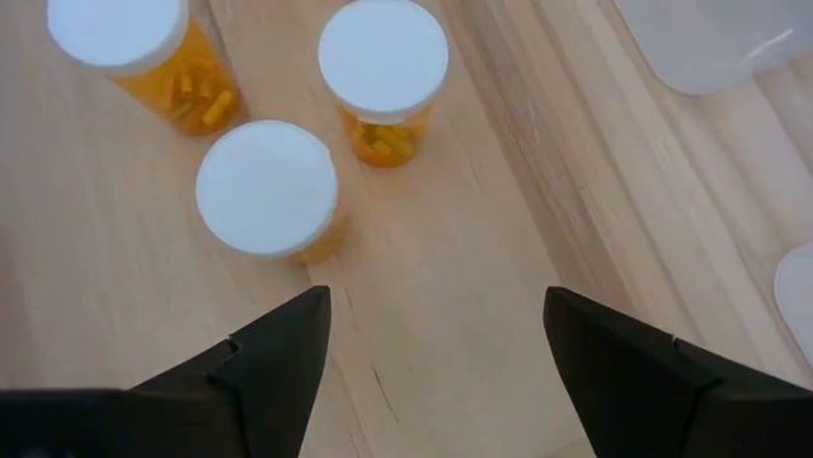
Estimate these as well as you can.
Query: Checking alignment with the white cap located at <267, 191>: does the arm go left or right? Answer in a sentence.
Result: With respect to the fingers, the white cap located at <267, 191> is located on the left.
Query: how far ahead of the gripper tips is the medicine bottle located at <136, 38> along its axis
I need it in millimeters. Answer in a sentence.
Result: Projected onto the approach axis, the distance from the fingertips to the medicine bottle located at <136, 38> comes to 61 mm.
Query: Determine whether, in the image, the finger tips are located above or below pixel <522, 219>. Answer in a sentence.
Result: In the image, the finger tips are below pixel <522, 219>.
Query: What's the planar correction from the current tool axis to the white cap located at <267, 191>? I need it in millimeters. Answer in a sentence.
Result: The gripper should go 55 mm to the left and 21 mm up.
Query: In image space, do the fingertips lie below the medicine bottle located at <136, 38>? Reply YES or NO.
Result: YES.
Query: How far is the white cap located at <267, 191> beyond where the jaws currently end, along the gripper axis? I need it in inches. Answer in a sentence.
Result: Only counting the approach direction, the white cap located at <267, 191> is forward of the fingertip plane by 1.3 in.
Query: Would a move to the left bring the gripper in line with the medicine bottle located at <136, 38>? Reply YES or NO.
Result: YES
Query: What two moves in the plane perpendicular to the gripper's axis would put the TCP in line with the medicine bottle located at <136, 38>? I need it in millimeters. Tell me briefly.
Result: Go 105 mm to the left and 69 mm up.
